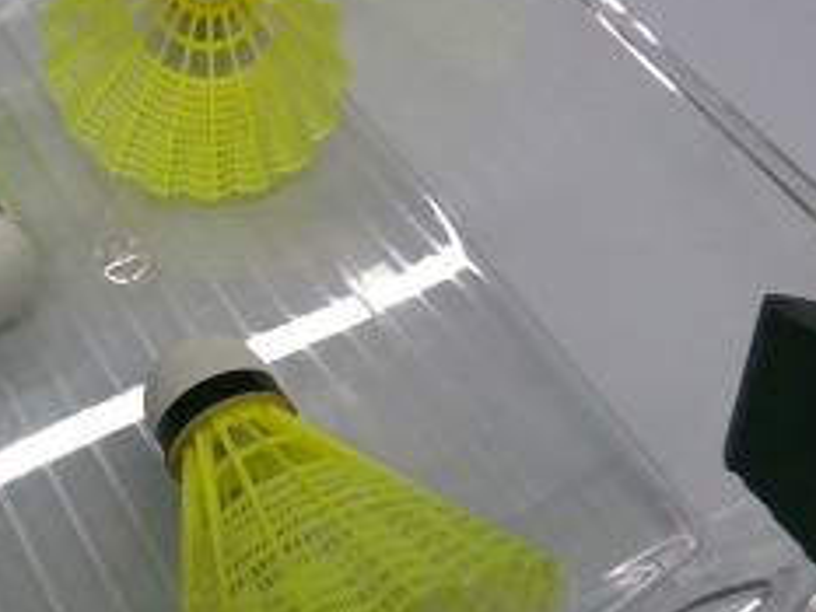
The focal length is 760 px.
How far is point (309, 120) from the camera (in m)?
0.188
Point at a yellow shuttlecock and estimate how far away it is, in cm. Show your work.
Pixel: (194, 71)
Opposite edges: (43, 73), (344, 73)
Size in pixels = 344 - 43 = 301 px
Real size ≈ 6.9 cm
Distance = focal length * real size / size in pixels = 760 * 6.9 / 301 = 17.4 cm
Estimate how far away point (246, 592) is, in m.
0.105
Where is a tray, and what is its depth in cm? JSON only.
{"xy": [492, 285], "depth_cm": 18.9}
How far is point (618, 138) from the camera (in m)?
0.213
